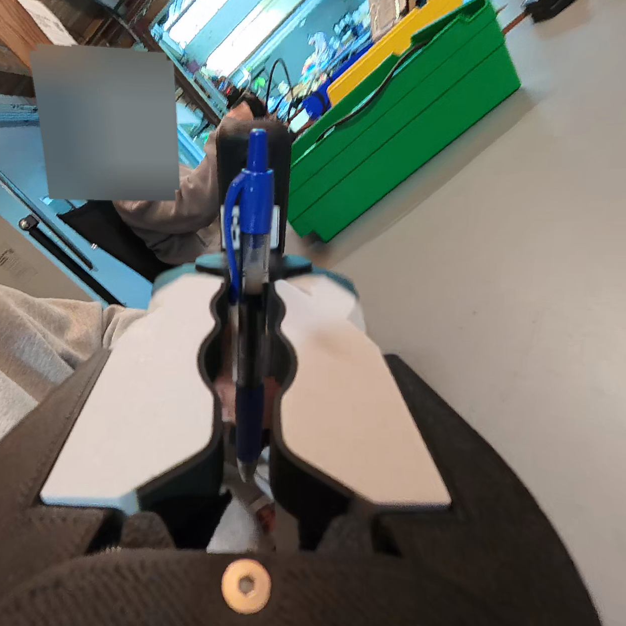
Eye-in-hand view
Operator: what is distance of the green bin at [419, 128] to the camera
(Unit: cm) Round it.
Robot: around 47 cm
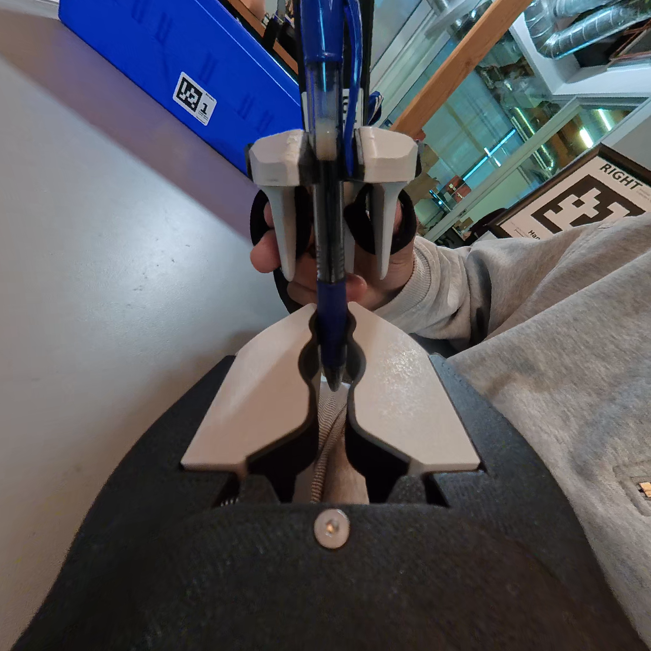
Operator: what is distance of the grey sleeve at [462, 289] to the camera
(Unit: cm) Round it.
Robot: around 35 cm
